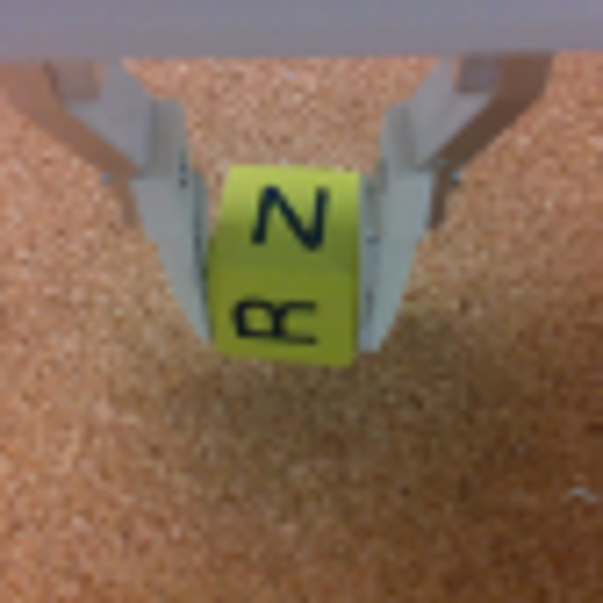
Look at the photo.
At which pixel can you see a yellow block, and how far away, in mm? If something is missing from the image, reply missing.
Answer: [283, 269], 176 mm
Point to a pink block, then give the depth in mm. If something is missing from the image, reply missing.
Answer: missing
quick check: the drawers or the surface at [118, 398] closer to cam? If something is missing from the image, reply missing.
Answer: missing
